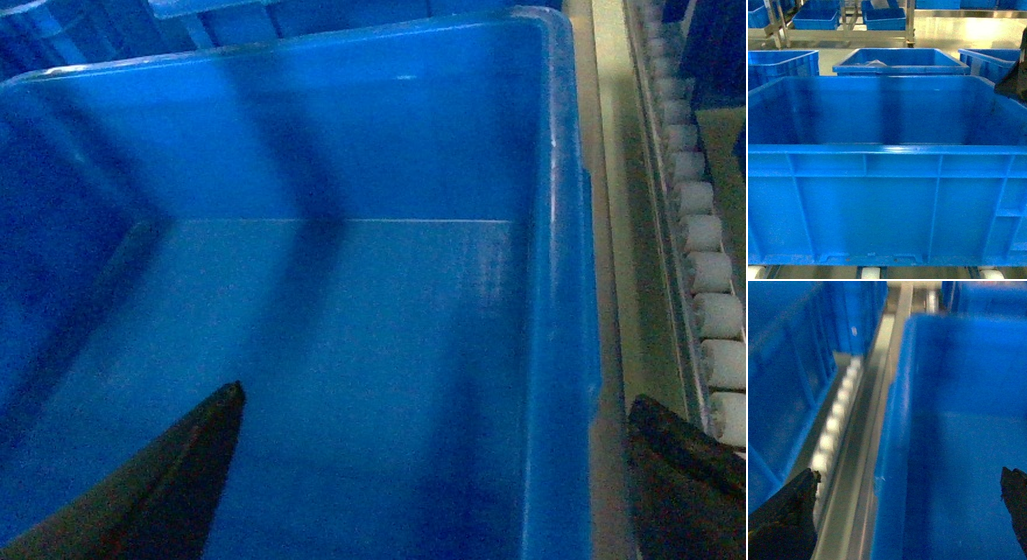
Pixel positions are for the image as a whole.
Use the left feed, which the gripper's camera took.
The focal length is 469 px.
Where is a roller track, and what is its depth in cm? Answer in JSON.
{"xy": [706, 268], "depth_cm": 33.8}
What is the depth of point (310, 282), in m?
0.383
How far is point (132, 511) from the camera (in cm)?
6.7
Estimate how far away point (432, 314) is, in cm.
34.2
